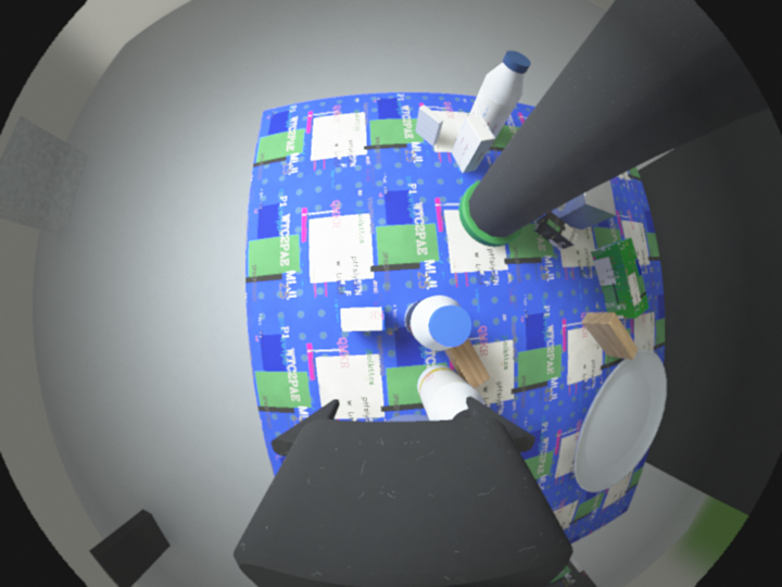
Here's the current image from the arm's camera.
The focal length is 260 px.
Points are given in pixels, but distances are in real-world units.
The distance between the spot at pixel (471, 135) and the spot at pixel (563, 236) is 176 mm.
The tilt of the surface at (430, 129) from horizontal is 89°.
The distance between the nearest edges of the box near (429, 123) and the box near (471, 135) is 25 mm.
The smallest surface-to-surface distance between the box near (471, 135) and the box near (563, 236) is 114 mm.
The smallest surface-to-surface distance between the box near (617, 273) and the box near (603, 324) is 26 mm.
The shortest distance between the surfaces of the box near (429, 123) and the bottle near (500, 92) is 52 mm.
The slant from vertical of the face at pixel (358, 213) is 90°.
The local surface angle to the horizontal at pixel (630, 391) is 0°.
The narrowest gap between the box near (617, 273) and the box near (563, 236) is 59 mm.
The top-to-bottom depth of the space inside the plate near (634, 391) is 19 mm.
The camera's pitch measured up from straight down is 4°.
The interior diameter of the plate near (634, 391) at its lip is 271 mm.
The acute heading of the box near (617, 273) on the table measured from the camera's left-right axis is 71°.
